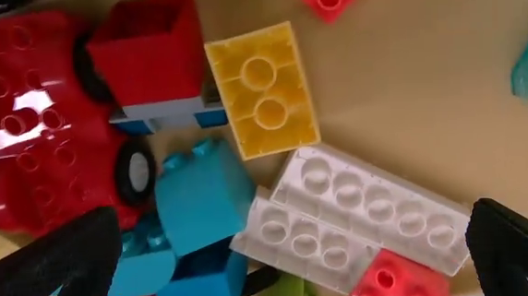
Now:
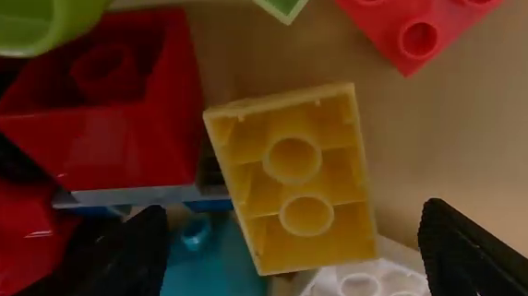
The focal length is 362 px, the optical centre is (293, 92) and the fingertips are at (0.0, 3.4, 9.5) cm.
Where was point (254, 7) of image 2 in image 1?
out of view
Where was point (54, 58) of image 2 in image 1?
[115, 20]
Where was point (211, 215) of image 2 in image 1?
[212, 134]
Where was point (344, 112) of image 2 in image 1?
[286, 39]
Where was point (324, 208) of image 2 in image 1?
[281, 109]
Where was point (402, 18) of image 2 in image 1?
out of view
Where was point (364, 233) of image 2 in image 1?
[307, 124]
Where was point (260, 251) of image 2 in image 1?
[243, 141]
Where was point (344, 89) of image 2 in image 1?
[284, 24]
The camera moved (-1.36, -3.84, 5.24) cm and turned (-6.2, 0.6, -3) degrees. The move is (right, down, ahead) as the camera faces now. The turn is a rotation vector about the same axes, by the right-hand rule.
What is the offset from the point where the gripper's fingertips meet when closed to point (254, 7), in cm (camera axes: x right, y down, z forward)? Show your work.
Same point in image 1: out of view, so can't triangulate
Depth ~ 9.3 cm
Right of the camera = (x - centre x) * depth / focal length = (254 - 293) * 9.3 / 362 = -1.0 cm
Down from the camera = (y - centre y) * depth / focal length = (7 - 92) * 9.3 / 362 = -2.2 cm
Offset = (right, down, depth) - fingertips = (-1.0, -2.2, 9.3) - (0.0, 3.4, 9.5) = (-1.0, -5.6, -0.2) cm
Between the fingers? no
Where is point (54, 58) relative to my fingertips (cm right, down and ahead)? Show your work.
Same point in image 1: (115, 20)
Lens distortion: small
Corrected for the turn = (115, 20) rotated by (6.2, -0.6, 3) degrees = (110, -32)
Disparity in y = -32 - 58 = -90 px
Pixels from centre = -32 - 92 = -124 px
Depth = (focal length * move down - pixels from centre * move ahead) / disparity = (362 * (-3.84) - (-124) * 5.24) / (-90) = (-1390.08 - (-649.76)) / (-90) = -740.32 / (-90) = 8.2 cm
Right of the camera = (x - centre x) * depth / focal length = (54 - 293) * 8.2 / 362 = -5.4 cm
Down from the camera = (y - centre y) * depth / focal length = (58 - 92) * 8.2 / 362 = -0.8 cm
Offset = (right, down, depth) - fingertips = (-5.4, -0.8, 8.2) - (0.0, 3.4, 9.5) = (-5.4, -4.2, -1.3) cm
Between the fingers? no
